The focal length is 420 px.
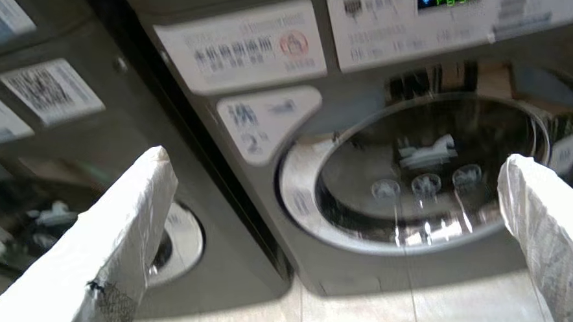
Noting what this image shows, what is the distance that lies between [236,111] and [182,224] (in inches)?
14.07

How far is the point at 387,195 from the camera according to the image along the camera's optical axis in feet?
2.652

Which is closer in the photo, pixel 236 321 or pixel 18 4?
pixel 18 4

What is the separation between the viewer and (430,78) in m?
0.570

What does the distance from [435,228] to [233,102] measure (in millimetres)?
549

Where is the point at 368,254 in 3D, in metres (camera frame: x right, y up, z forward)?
(0.194, -0.221, 0.987)

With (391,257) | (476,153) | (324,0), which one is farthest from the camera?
(391,257)

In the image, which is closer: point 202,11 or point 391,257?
point 202,11

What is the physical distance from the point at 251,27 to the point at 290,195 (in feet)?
1.204

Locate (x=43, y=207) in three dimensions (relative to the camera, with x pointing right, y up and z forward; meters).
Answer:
(-0.476, -0.092, 0.835)

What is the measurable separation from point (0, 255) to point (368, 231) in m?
0.836

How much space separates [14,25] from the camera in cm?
50.3

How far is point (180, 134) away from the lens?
0.714m

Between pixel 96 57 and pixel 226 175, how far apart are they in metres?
0.380

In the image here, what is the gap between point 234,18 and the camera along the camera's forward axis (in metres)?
0.491

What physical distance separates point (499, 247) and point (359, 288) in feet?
1.277

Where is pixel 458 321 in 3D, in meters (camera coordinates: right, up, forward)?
(0.478, -0.445, 1.132)

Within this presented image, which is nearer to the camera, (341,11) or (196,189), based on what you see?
(341,11)

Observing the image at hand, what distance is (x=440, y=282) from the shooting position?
3.789 feet

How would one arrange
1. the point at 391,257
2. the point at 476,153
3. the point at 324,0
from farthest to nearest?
the point at 391,257, the point at 476,153, the point at 324,0

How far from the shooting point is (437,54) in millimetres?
533

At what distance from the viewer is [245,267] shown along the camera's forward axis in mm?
1073

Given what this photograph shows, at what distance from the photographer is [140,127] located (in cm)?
65.4
